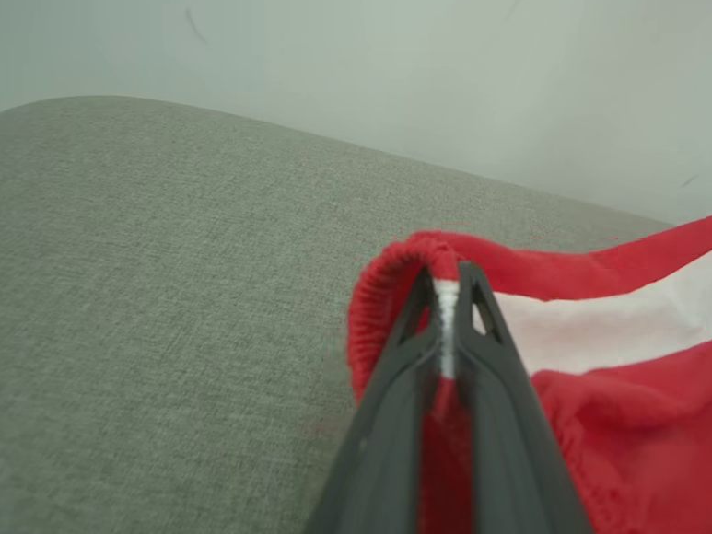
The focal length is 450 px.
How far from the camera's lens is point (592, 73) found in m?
0.380

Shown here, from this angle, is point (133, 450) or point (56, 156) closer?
point (133, 450)

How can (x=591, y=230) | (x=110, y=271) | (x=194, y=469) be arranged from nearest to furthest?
(x=194, y=469) → (x=110, y=271) → (x=591, y=230)

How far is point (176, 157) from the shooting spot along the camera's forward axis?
0.268 metres

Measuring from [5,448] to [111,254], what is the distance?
0.269 feet

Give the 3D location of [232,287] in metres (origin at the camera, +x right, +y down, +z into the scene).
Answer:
(-0.048, 0.008, 0.188)

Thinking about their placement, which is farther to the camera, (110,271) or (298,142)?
(298,142)

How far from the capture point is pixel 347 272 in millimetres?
202

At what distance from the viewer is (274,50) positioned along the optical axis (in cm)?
43.0

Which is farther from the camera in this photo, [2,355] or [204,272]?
[204,272]

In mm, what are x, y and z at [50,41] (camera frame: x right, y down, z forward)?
(-300, -222, 468)

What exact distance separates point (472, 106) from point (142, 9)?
32.3cm

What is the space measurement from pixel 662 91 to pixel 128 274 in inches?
18.05

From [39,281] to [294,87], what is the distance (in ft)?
1.069

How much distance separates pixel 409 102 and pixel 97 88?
1.049 feet

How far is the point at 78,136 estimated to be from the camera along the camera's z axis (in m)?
0.278

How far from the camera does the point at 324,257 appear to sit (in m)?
0.207

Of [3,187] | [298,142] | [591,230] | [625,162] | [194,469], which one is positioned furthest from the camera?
[625,162]

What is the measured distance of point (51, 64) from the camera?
48.3 cm

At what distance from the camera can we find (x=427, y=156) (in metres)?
0.464

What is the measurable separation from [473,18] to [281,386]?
0.367 metres

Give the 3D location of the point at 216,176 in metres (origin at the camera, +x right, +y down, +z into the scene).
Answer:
(-0.074, -0.049, 0.255)

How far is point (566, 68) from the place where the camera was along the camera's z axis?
0.383m
